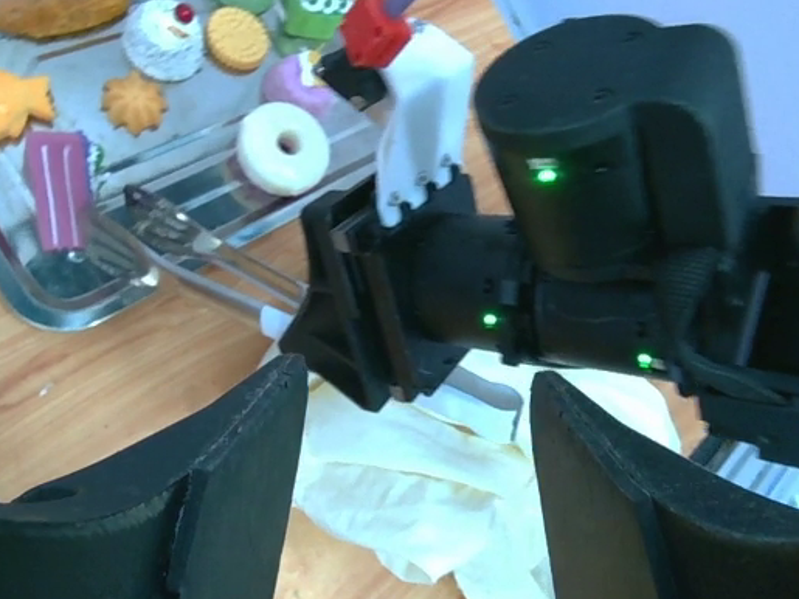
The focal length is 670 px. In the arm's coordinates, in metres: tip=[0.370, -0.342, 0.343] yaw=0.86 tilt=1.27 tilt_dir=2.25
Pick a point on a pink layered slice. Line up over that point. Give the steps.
Pink layered slice: pixel (53, 148)
Going straight down, the gripper lands at: (165, 472)
Gap right in the image ≈ -0.097 m
Gap up in the image ≈ 0.175 m
Image right, in the arm's axes = (cos(yaw), sin(yaw)) = (cos(0.86), sin(0.86)) = (0.652, 0.758)
Image up, in the arm's axes = (-sin(yaw), cos(yaw)) = (-0.758, 0.652)
Move = gap right × image right + gap up × image up = -0.097 × (0.652, 0.758) + 0.175 × (-0.758, 0.652) = (-0.196, 0.041) m
Target = tip + move = (0.370, -0.342) + (-0.196, 0.041) = (0.174, -0.301) m
Distance to move = √((-0.196)² + 0.041²) = 0.200 m
Lined up already (within 0.02 m)? 0.200 ≥ 0.02, so no
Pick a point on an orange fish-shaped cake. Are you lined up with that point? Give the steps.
Orange fish-shaped cake: pixel (3, 101)
Going straight down, the gripper lands at: (165, 472)
Gap right in the image ≈ -0.130 m
Gap up in the image ≈ 0.211 m
Image right, in the arm's axes = (cos(yaw), sin(yaw)) = (cos(0.86), sin(0.86)) = (0.652, 0.758)
Image up, in the arm's axes = (-sin(yaw), cos(yaw)) = (-0.758, 0.652)
Move = gap right × image right + gap up × image up = -0.130 × (0.652, 0.758) + 0.211 × (-0.758, 0.652) = (-0.245, 0.039) m
Target = tip + move = (0.370, -0.342) + (-0.245, 0.039) = (0.125, -0.303) m
Distance to move = √((-0.245)² + 0.039²) = 0.248 m
Lined up (within 0.02 m)? 0.248 ≥ 0.02, so no
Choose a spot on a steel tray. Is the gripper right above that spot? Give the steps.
Steel tray: pixel (177, 159)
Going straight down, the gripper lands at: (165, 472)
Gap right in the image ≈ -0.023 m
Gap up in the image ≈ 0.212 m
Image right, in the arm's axes = (cos(yaw), sin(yaw)) = (cos(0.86), sin(0.86)) = (0.652, 0.758)
Image up, in the arm's axes = (-sin(yaw), cos(yaw)) = (-0.758, 0.652)
Move = gap right × image right + gap up × image up = -0.023 × (0.652, 0.758) + 0.212 × (-0.758, 0.652) = (-0.176, 0.121) m
Target = tip + move = (0.370, -0.342) + (-0.176, 0.121) = (0.194, -0.221) m
Distance to move = √((-0.176)² + 0.121²) = 0.214 m
Lined up (within 0.02 m)? 0.214 ≥ 0.02, so no
